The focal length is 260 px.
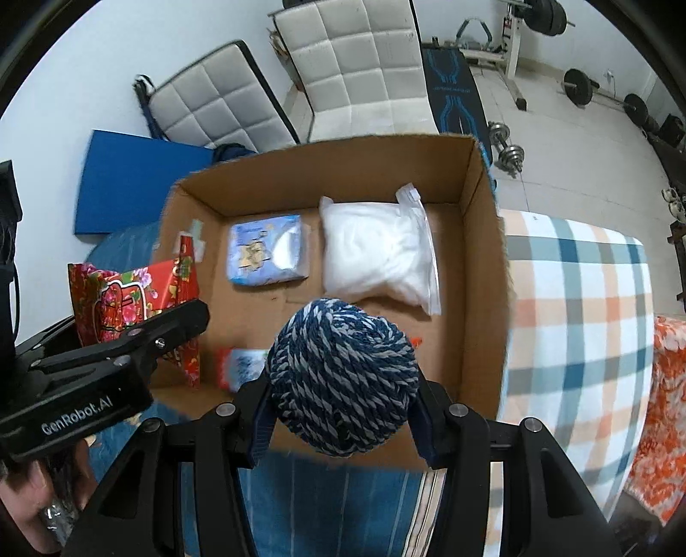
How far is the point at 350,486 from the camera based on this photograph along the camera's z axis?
243 millimetres

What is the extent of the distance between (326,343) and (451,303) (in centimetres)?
21.1

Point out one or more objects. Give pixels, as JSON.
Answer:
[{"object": "orange floral cloth", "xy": [660, 428]}, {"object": "plaid blanket", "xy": [579, 325]}]

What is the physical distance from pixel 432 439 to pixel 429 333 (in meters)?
0.20

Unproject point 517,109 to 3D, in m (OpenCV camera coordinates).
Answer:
(1.043, -1.071, 1.009)

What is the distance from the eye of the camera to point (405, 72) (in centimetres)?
59.1

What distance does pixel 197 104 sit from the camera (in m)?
0.57

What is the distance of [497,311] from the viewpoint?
16.0cm

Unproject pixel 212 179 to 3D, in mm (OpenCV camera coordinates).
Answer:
(-147, -128, 259)

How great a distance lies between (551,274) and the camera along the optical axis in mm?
227

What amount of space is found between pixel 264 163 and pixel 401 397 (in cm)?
24.7

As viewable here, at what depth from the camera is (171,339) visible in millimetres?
101

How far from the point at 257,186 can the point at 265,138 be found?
1.989 ft

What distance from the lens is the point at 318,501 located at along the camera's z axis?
0.810ft

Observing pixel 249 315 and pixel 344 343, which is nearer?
pixel 344 343

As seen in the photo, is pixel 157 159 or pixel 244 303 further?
pixel 157 159

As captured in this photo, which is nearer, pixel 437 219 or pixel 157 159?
pixel 437 219

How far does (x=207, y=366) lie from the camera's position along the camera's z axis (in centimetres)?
31.6
